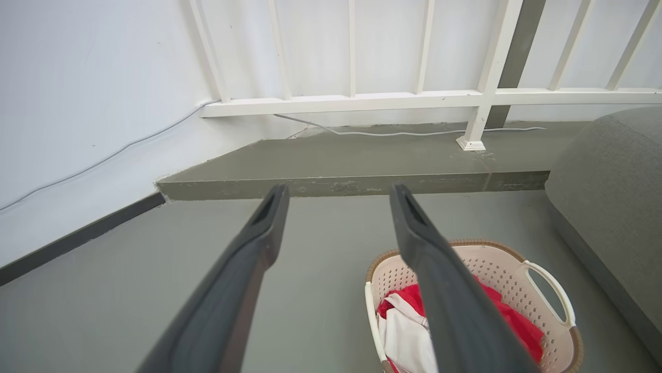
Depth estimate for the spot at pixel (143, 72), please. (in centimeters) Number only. 62.9
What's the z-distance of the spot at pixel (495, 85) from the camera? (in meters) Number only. 0.710
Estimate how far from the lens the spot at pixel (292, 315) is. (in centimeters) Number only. 51.2
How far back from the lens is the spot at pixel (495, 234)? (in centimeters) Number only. 63.5
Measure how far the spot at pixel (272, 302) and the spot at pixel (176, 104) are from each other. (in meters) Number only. 0.596
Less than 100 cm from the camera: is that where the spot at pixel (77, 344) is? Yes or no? yes
